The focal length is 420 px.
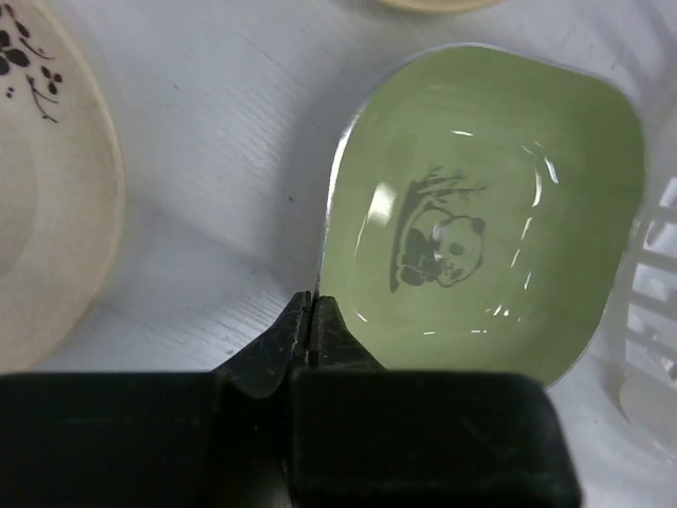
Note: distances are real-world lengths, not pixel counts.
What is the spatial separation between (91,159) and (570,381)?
0.902 ft

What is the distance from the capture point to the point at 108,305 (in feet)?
0.510

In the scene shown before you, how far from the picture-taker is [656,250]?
7.58 inches

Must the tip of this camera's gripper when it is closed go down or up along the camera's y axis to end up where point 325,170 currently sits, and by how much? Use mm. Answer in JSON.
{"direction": "up", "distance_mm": 52}

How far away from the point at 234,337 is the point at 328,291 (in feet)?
0.144

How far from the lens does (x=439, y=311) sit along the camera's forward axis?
7.77 inches

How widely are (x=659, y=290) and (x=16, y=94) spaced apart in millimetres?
263

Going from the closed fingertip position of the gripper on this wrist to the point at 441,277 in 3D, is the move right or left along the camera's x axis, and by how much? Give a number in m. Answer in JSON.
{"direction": "right", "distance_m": 0.057}

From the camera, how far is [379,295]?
18.5 centimetres

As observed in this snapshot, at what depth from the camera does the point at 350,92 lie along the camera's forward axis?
0.162m

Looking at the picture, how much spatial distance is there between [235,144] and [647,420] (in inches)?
10.60

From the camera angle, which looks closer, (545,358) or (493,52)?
(493,52)

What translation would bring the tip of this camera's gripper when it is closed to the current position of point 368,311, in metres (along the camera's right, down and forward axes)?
(0.022, 0.007, 0.036)

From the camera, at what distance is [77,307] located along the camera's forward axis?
0.139 meters

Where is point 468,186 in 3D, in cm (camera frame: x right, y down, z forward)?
(6.0, -3.1, 18.2)

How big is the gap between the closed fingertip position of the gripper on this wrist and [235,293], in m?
0.039

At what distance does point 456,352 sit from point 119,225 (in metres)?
0.155

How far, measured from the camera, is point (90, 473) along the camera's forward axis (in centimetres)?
3.0

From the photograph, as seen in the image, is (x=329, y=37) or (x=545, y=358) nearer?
(x=329, y=37)

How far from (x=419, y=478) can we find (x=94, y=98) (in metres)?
0.141

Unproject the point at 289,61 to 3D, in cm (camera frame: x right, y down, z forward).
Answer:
(-1.5, -7.2, 15.2)

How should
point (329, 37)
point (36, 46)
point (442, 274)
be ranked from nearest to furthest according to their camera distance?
1. point (36, 46)
2. point (329, 37)
3. point (442, 274)

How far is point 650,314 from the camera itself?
194mm

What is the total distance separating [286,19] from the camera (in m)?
0.148

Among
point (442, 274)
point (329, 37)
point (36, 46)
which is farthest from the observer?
point (442, 274)

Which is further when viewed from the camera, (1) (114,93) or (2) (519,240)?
(2) (519,240)

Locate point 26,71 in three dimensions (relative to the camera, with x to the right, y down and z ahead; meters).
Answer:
(-0.091, -0.056, 0.123)
